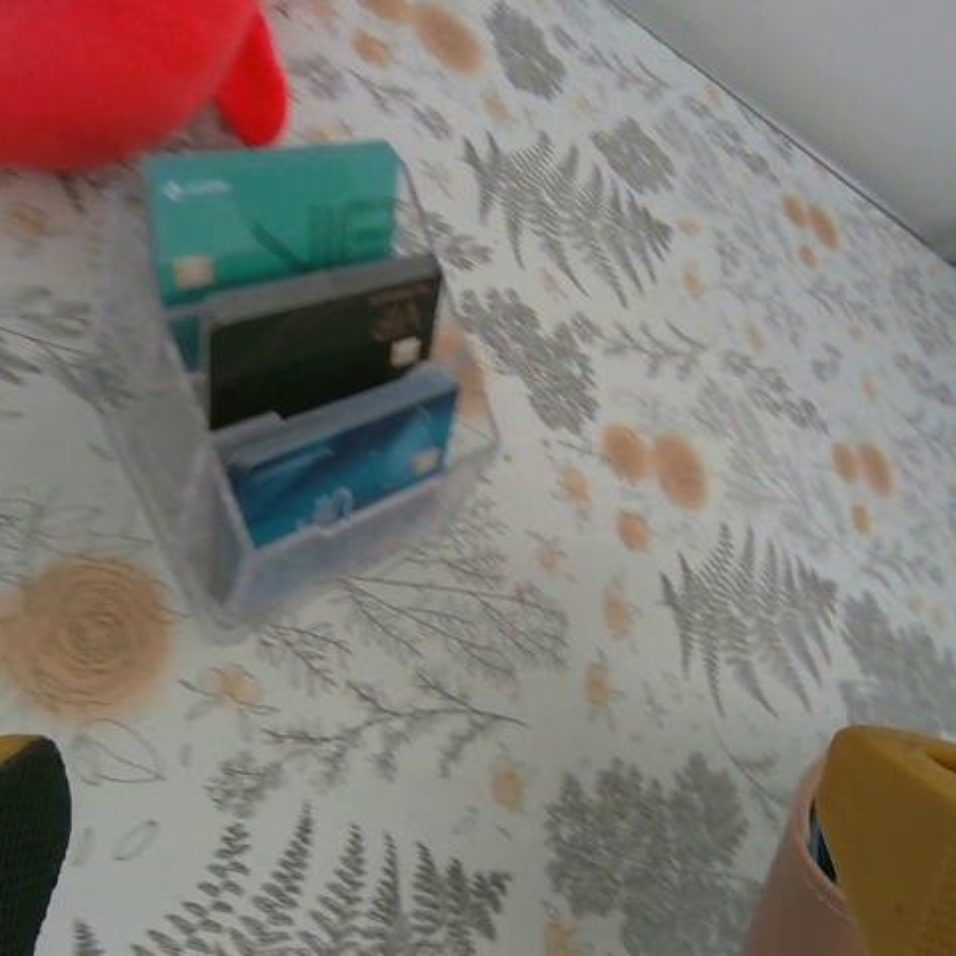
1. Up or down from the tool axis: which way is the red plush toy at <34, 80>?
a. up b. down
a
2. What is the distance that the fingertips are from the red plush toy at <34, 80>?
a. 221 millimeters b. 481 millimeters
a
